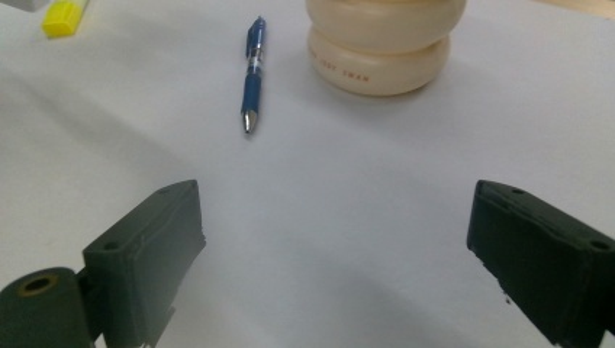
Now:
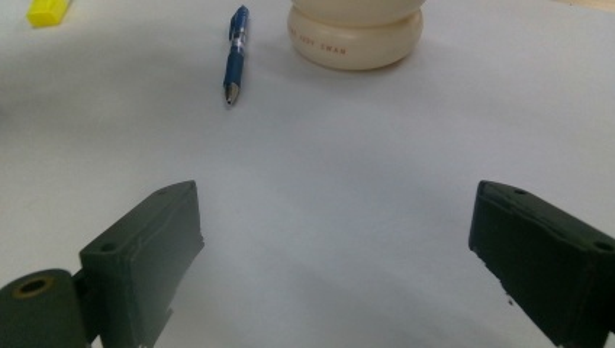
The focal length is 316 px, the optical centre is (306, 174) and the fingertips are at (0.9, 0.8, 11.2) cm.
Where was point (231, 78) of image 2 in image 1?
[249, 104]
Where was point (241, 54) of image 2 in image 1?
[258, 75]
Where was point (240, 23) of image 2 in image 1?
[256, 39]
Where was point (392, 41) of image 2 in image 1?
[416, 68]
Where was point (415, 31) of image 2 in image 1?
[441, 56]
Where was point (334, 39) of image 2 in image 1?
[356, 65]
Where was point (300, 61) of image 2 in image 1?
[320, 83]
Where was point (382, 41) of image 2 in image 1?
[406, 68]
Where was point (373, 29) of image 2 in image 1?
[397, 57]
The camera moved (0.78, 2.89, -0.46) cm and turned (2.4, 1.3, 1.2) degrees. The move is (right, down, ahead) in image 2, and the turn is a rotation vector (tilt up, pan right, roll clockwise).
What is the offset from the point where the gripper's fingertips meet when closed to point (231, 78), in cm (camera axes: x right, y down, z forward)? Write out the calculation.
In image 1: (249, 104)
Lens distortion: small
Corrected for the turn = (249, 104) rotated by (-2.4, -1.3, -1.2) degrees = (241, 119)
Parallax in y = 119 - 78 = 41 px
Pixels from centre = 119 - 174 = -55 px
Depth = (focal length * move down - pixels from centre * move ahead) / parallax = (316 * 2.89 - (-55) * (-0.46)) / 41 = (913.24 - 25.3) / 41 = 887.94 / 41 = 21.7 cm
Right of the camera = (x - centre x) * depth / focal length = (231 - 306) * 21.7 / 316 = -5.2 cm
Down from the camera = (y - centre y) * depth / focal length = (78 - 174) * 21.7 / 316 = -6.6 cm
From the fingertips = (right, down, depth) - fingertips = (-5.2, -6.6, 21.7) - (0.9, 0.8, 11.2) = (-6.1, -7.4, 10.5) cm
Would the fingertips close on that exact spot? no
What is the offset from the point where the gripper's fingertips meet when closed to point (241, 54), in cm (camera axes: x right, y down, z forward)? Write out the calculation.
In image 1: (258, 75)
Lens distortion: small
Corrected for the turn = (258, 75) rotated by (-2.4, -1.3, -1.2) degrees = (249, 90)
Parallax in y = 90 - 54 = 36 px
Pixels from centre = 90 - 174 = -84 px
Depth = (focal length * move down - pixels from centre * move ahead) / parallax = (316 * 2.89 - (-84) * (-0.46)) / 36 = (913.24 - 38.64) / 36 = 874.6 / 36 = 24.3 cm
Right of the camera = (x - centre x) * depth / focal length = (241 - 306) * 24.3 / 316 = -5.0 cm
Down from the camera = (y - centre y) * depth / focal length = (54 - 174) * 24.3 / 316 = -9.2 cm
From the fingertips = (right, down, depth) - fingertips = (-5.0, -9.2, 24.3) - (0.9, 0.8, 11.2) = (-5.9, -10.0, 13.1) cm
Would the fingertips close on that exact spot? no
